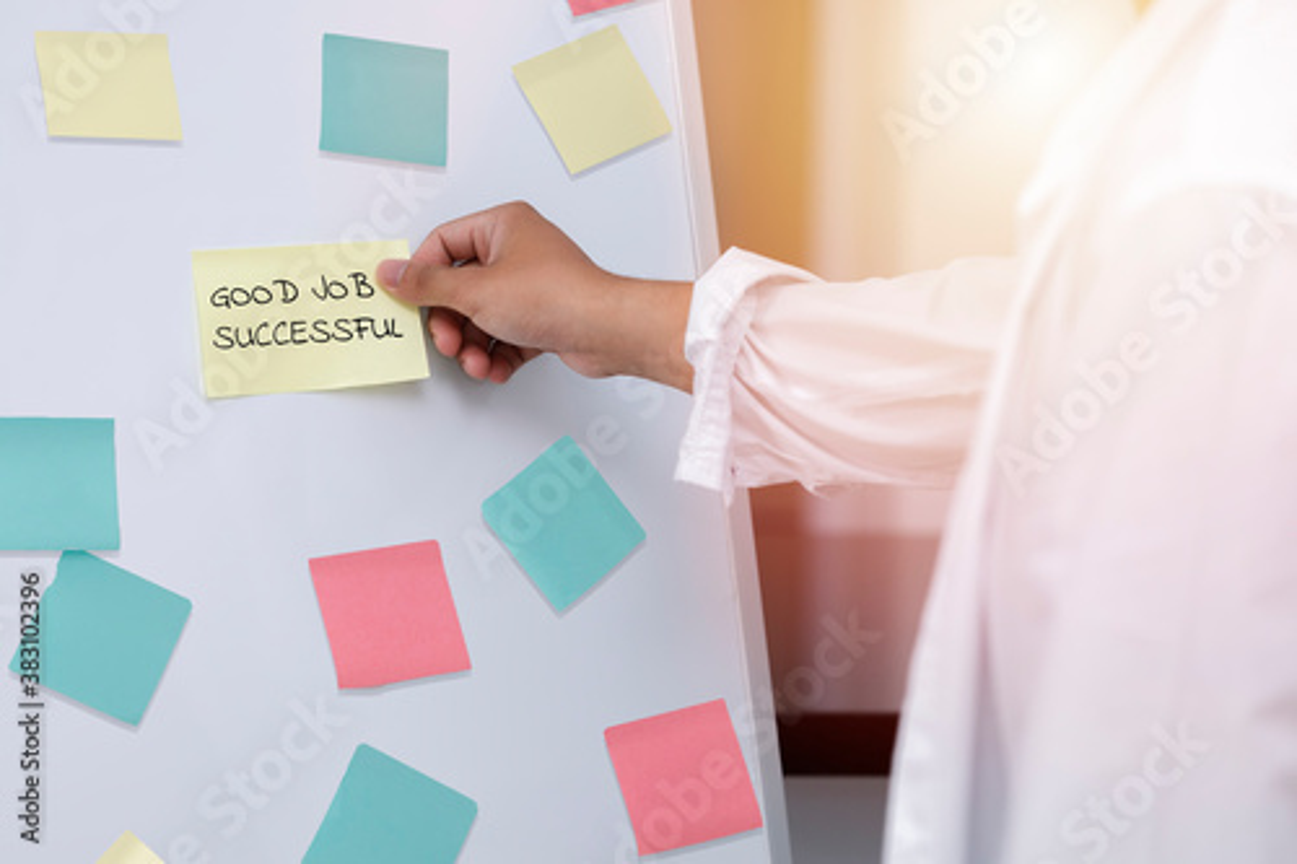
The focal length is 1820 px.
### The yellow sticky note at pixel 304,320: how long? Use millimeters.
128

